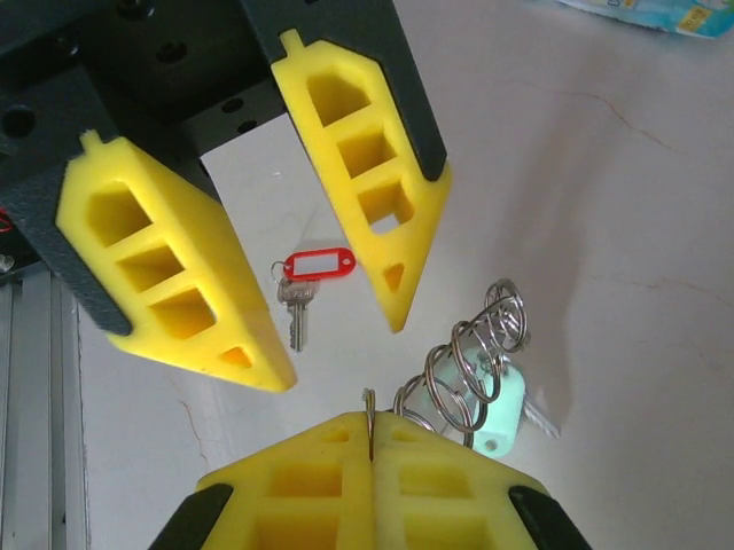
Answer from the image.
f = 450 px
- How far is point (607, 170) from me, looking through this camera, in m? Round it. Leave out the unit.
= 0.30
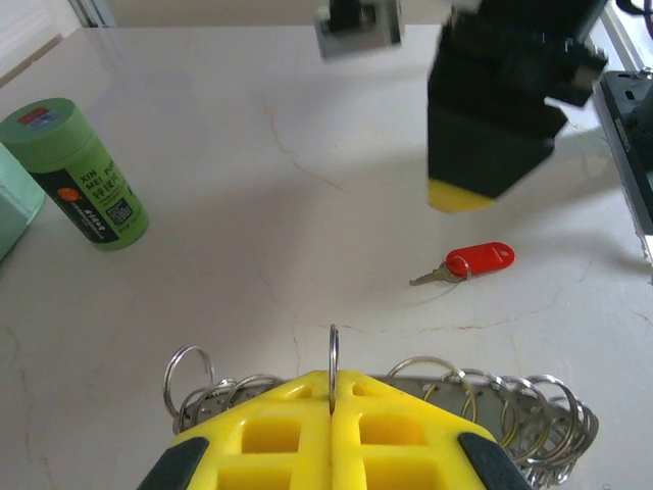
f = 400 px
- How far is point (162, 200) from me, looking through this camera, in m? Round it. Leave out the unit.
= 0.35
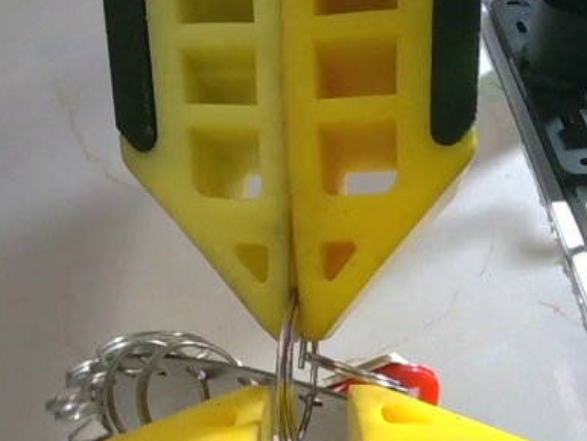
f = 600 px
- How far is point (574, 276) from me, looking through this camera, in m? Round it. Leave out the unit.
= 0.31
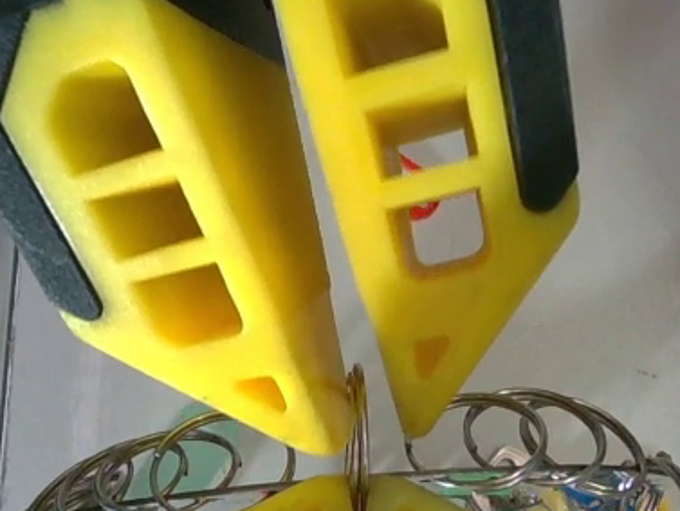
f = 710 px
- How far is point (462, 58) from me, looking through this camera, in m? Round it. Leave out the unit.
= 0.07
